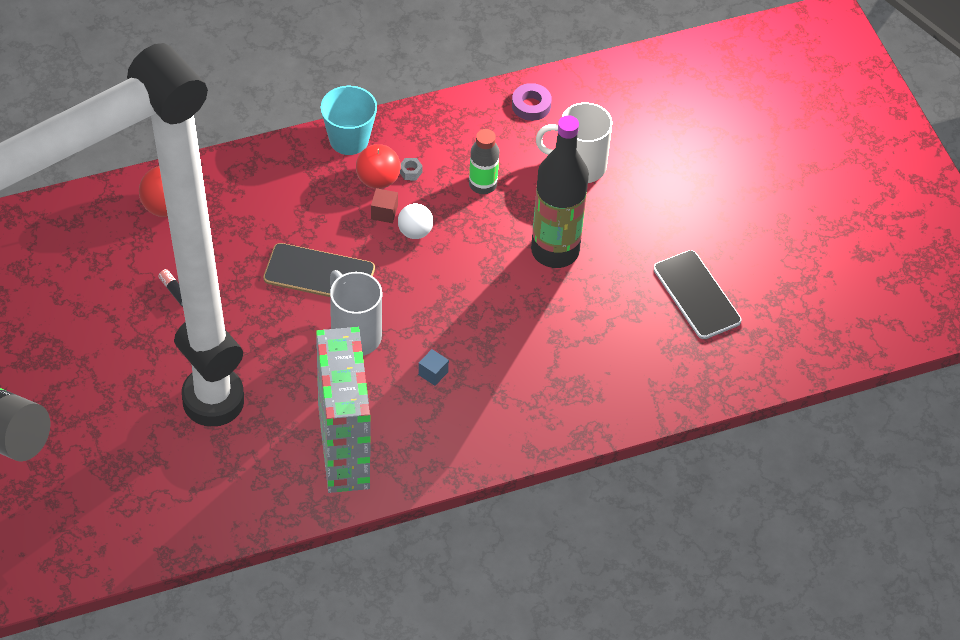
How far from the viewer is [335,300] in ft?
11.982

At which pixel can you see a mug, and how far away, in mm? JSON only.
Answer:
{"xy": [357, 306], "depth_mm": 3698}

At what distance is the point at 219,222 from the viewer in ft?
12.514

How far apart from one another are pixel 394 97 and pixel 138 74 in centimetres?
195.3

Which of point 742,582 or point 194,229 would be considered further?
point 742,582

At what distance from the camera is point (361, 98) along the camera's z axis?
389.0 cm

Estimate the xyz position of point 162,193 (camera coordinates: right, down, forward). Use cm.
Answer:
(-48.7, -19.4, 376.0)

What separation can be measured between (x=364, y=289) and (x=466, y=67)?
141.2 cm

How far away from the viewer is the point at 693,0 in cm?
511.7

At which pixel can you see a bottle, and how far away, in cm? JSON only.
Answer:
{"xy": [560, 200], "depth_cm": 365.2}

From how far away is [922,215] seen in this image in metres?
3.877

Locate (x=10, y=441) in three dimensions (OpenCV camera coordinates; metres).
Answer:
(-0.586, 0.152, 3.061)

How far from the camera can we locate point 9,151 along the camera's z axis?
9.875 ft

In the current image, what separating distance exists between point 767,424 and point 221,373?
4.438 ft

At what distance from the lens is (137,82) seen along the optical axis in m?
2.998

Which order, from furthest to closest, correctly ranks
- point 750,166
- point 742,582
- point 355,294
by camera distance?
point 742,582 → point 750,166 → point 355,294

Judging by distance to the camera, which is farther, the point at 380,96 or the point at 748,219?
the point at 380,96

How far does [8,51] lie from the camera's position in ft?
16.278

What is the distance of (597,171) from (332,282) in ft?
1.589
